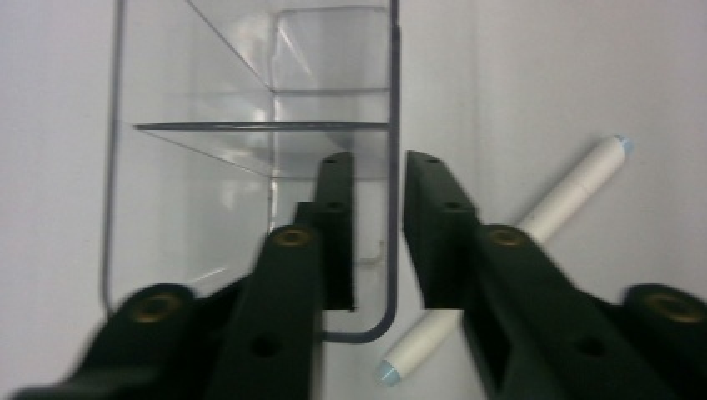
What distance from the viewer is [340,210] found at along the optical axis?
8.0cm

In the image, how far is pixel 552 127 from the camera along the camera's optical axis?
0.17 m

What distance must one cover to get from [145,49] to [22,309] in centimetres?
15.1

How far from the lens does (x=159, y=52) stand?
18.5 centimetres

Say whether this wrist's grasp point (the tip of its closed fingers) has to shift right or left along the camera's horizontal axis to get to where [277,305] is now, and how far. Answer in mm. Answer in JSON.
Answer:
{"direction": "left", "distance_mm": 22}

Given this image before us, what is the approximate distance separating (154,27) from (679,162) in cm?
25.9

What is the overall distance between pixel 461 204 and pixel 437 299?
0.89 inches

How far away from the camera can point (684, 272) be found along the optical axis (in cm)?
15.8

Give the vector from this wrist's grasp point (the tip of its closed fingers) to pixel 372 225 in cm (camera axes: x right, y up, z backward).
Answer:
(-0.1, -1.0, -5.9)

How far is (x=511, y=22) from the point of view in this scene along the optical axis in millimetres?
168

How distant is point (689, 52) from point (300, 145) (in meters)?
0.18

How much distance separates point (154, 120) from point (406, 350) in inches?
6.56

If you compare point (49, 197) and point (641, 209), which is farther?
point (49, 197)

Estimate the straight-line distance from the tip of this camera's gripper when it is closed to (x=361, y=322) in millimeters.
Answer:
81

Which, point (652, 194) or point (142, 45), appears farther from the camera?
point (142, 45)

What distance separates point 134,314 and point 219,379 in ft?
0.08

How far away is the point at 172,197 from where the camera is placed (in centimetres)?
18.2

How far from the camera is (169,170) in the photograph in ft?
0.60

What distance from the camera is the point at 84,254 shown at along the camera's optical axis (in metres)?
0.19

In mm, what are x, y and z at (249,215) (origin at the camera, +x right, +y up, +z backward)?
(-51, -8, -178)

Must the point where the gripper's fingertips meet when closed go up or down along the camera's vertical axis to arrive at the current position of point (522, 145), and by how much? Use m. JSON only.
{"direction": "up", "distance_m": 0.027}

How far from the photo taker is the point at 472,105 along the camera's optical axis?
169 millimetres

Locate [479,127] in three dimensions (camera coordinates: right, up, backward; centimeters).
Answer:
(5.9, 3.4, -16.8)

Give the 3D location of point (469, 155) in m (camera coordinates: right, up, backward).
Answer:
(0.054, 0.021, -0.169)

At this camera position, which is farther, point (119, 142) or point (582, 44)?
point (119, 142)
